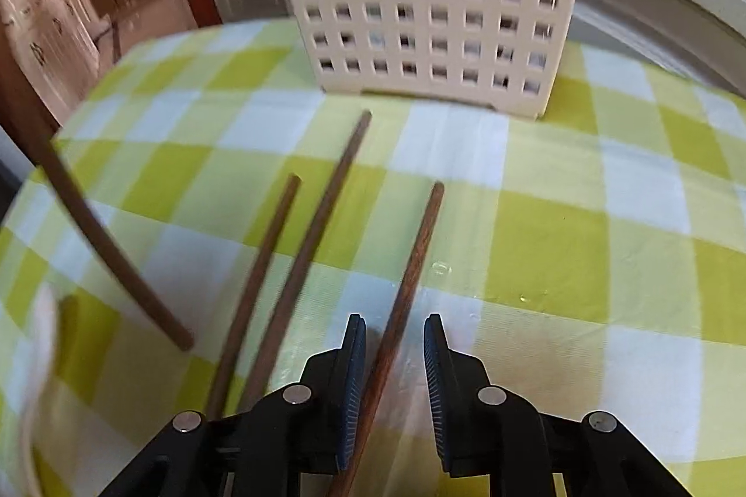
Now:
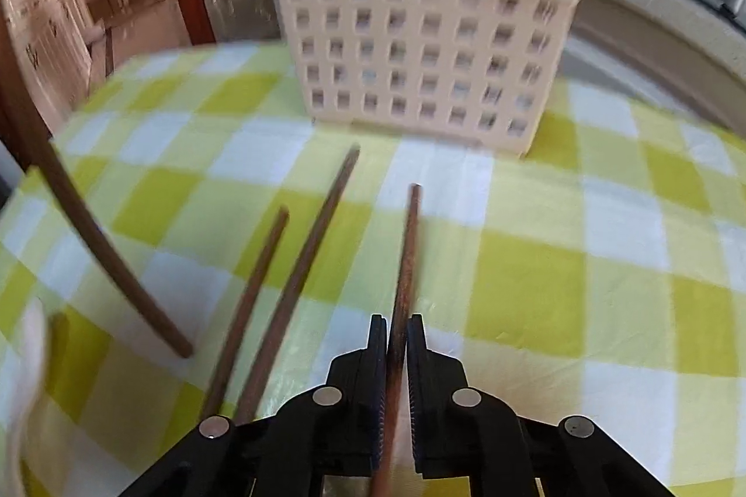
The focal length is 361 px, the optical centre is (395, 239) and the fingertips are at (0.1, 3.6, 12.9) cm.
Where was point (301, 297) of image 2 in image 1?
[313, 263]
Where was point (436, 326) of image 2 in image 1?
[453, 291]
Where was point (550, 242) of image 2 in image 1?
[568, 204]
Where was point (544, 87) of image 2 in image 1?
[557, 45]
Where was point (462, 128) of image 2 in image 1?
[475, 89]
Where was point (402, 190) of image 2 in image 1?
[416, 153]
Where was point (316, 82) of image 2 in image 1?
[323, 49]
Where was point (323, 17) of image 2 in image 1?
out of view
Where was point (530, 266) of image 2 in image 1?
[550, 227]
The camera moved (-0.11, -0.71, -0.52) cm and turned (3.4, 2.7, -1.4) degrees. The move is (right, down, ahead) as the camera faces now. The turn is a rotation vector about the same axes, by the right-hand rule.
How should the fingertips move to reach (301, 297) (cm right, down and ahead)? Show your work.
Same point in image 1: (313, 263)
Lens distortion: small
Without the rotation = (313, 263) rotated by (-3.4, -2.7, 1.4) degrees = (294, 283)
Shift in y = 283 − 297 = -14 px
Pixels from centre = 283 − 239 = 44 px
Depth = (focal length × move down − pixels from centre × move ahead) / shift = (361 × (-0.71) − 44 × (-0.52)) / (-14) = (-256.31 − (-22.88)) / (-14) = -233.43 / (-14) = 16.7 cm
Right of the camera ≈ -4.5 cm
Down from the camera ≈ 2.7 cm
From the fingertips = (right, down, depth) − fingertips = (-4.5, 2.7, 16.7) − (0.1, 3.6, 12.9) = (-4.6, -0.9, 3.8) cm
Would the fingertips close on that exact spot? no
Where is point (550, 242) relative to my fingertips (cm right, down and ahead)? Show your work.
Same point in image 1: (568, 204)
Lens distortion: too large to triangulate
Estimated depth ≈ 16.9 cm
Right of the camera ≈ 7.7 cm
Down from the camera ≈ 0.1 cm
From the fingertips = (right, down, depth) − fingertips = (7.7, 0.1, 16.9) − (0.1, 3.6, 12.9) = (7.6, -3.5, 4.0) cm
Would the fingertips close on that exact spot? no
